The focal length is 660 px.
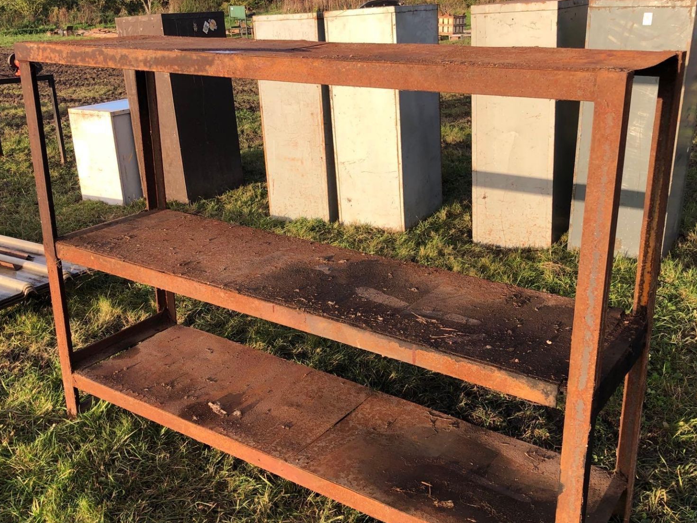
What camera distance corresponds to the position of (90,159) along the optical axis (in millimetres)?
6298

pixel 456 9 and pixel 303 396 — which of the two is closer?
pixel 303 396

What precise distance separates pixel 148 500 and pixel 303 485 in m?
0.70

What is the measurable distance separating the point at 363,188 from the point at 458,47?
333 cm

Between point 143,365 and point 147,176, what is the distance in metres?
0.92

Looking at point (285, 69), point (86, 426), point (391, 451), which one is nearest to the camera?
point (285, 69)

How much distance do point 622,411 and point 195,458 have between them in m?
1.72

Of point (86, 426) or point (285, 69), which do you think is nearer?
point (285, 69)

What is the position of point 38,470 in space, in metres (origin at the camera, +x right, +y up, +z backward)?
(-1.28, -0.86, -2.74)

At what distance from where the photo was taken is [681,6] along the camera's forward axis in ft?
12.5

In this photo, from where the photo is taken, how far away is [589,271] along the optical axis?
157 cm

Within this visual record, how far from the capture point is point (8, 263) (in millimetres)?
4342

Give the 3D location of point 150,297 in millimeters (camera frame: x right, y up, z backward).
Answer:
(-1267, -233, -4272)

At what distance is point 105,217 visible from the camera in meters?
5.97

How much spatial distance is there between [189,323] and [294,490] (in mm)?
1614

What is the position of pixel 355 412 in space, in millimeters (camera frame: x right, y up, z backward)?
(30, -613, -2685)

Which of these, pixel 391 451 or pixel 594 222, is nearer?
pixel 594 222

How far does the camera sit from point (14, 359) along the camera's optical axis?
11.8 feet

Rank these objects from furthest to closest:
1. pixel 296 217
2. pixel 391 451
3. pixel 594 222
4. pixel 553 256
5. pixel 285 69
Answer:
pixel 296 217, pixel 553 256, pixel 391 451, pixel 285 69, pixel 594 222

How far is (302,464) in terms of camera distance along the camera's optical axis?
7.50 feet

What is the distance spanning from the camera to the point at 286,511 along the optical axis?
2.51m

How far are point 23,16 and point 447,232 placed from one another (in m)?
38.1

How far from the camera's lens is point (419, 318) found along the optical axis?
2078mm
